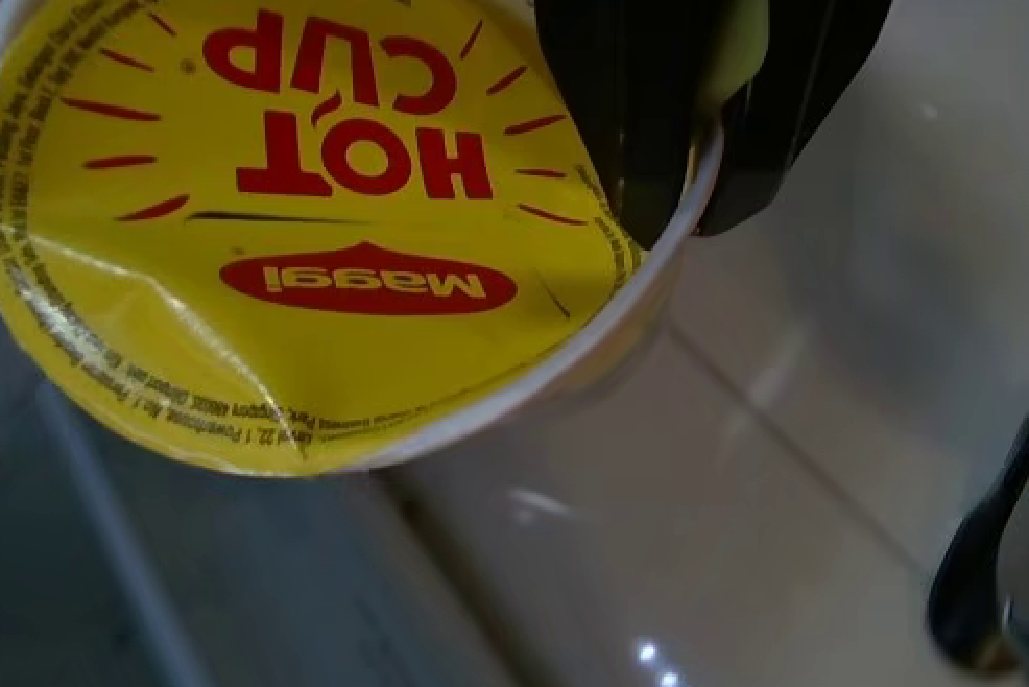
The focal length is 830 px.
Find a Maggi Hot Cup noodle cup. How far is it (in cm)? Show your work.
Location: (280, 209)
Edges: (15, 331), (525, 58)
Size in pixels = sqrt((525 - 15)**2 + (331 - 58)**2) = 578 px
Real size ~ 8.0 cm
Distance = focal length * real size / size in pixels = 830 * 8.0 / 578 = 11.5 cm
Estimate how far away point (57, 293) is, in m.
0.09
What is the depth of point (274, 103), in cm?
11.3
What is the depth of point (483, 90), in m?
0.13
